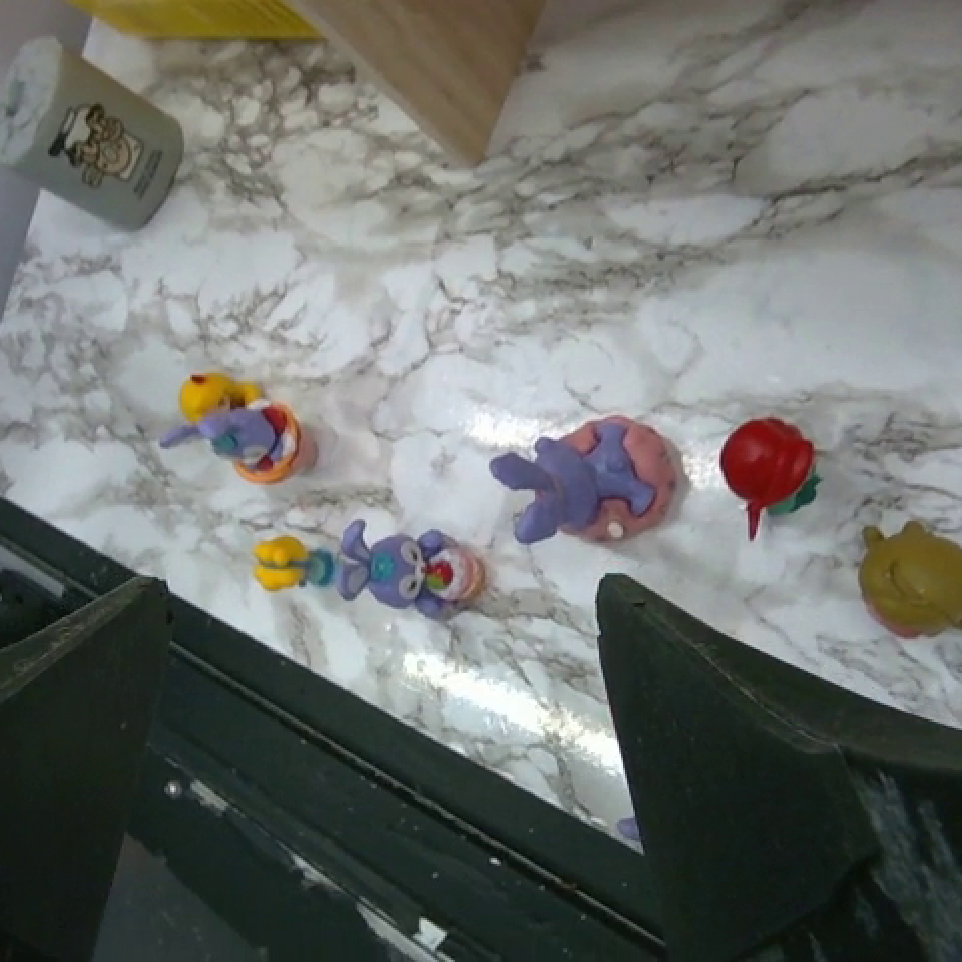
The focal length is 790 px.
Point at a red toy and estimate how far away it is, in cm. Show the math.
Position in the image: (764, 459)
Opposite edges: (731, 488), (813, 452)
Size in the image = sqrt((813 - 731)^2 + (488 - 452)^2) = 90 px
Actual size: about 3.3 cm
Distance = focal length * actual size / size in the image = 790 * 3.3 / 90 = 29.0 cm
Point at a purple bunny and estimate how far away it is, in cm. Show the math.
Position in the image: (574, 482)
Opposite edges: (563, 442), (586, 527)
Size in the image = sqrt((586 - 563)^2 + (527 - 442)^2) = 88 px
Actual size: about 3.9 cm
Distance = focal length * actual size / size in the image = 790 * 3.9 / 88 = 35.0 cm
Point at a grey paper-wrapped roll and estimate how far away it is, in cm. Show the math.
Position in the image: (71, 129)
Opposite edges: (54, 191), (117, 82)
Size in the image = sqrt((117 - 54)^2 + (191 - 82)^2) = 126 px
Actual size: about 9.6 cm
Distance = focal length * actual size / size in the image = 790 * 9.6 / 126 = 60.2 cm
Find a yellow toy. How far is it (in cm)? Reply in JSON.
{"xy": [213, 391], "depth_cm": 49.6}
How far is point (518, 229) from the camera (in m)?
0.440
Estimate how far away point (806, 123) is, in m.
0.359
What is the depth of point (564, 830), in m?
0.370
